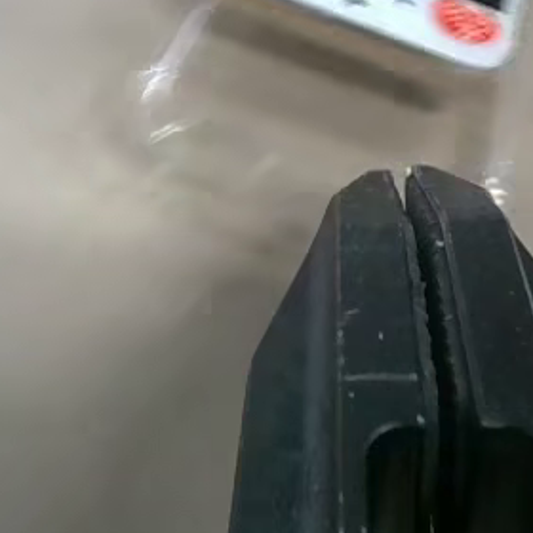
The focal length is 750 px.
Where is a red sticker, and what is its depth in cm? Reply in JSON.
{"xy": [461, 19], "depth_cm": 12.7}
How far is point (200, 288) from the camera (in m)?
0.105
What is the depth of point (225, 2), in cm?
13.1
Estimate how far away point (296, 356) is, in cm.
6.5
